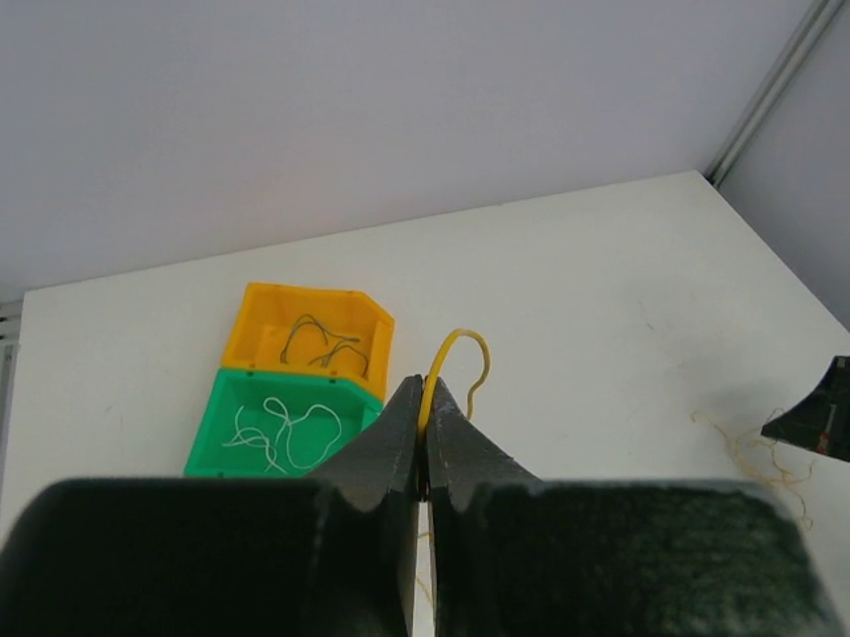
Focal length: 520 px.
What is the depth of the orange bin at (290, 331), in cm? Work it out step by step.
Actual span ≈ 18.6 cm
Edges: (236, 317), (390, 350)
Span in pixels = √((390 − 236)² + (350 − 317)²) = 157 px
Distance from the camera = focal length × actual span ÷ span in pixels = 520 × 18.6 ÷ 157 = 61.6 cm
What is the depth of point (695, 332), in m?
0.743
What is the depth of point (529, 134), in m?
0.763
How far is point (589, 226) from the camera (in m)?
0.856
